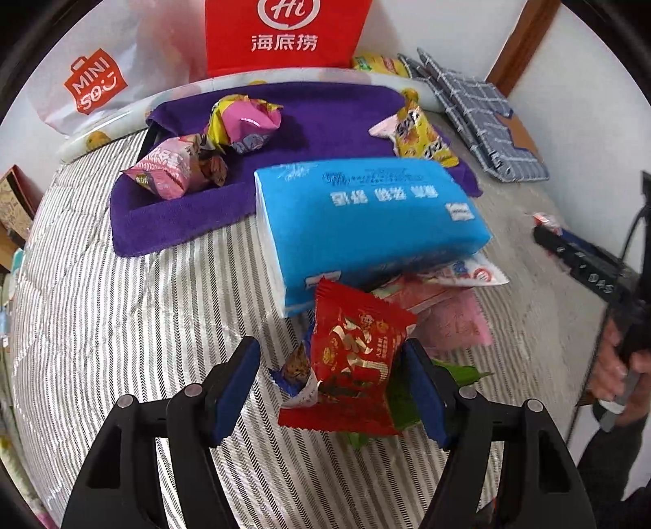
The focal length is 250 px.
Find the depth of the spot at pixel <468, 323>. 15.4 centimetres
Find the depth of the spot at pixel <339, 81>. 28.0 centimetres
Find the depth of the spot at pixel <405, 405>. 10.7 centimetres
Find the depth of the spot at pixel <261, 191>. 13.9 centimetres
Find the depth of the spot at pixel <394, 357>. 10.3 centimetres
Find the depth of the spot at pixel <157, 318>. 14.7 centimetres
